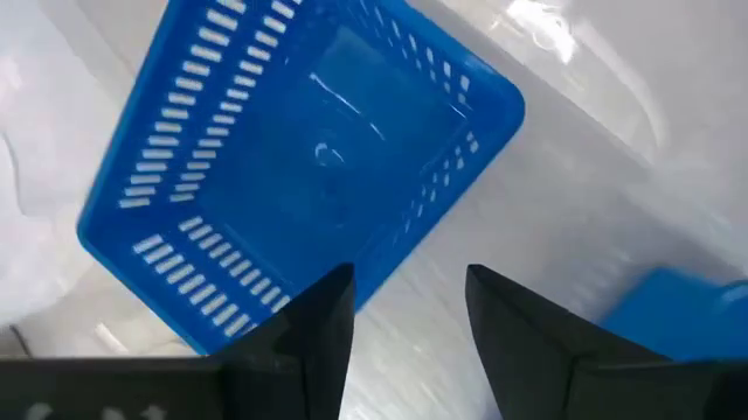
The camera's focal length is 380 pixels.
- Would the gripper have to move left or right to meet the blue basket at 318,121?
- Left.
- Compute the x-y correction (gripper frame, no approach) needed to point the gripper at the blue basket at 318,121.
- Left: 3.9 centimeters, up: 3.4 centimeters.
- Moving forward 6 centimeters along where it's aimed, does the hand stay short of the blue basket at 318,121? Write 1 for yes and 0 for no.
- 1
